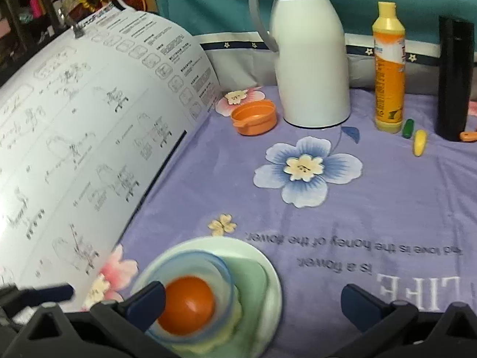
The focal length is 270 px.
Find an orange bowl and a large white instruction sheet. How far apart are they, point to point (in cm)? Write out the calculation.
Orange bowl: pixel (255, 124), depth ~ 49.7 cm
Large white instruction sheet: pixel (59, 159), depth ~ 37.2 cm
Offset across the image ~ 34.4 cm
Depth offset = 49.7 - 37.2 = 12.5 cm
Straight-line distance = sqrt(offset across the image**2 + depth offset**2) = sqrt(34.4**2 + 12.5**2) = 36.6 cm
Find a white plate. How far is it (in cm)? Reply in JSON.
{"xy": [220, 246], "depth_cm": 33.5}
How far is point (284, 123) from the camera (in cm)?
53.3
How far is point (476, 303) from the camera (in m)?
0.213
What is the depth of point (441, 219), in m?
0.298
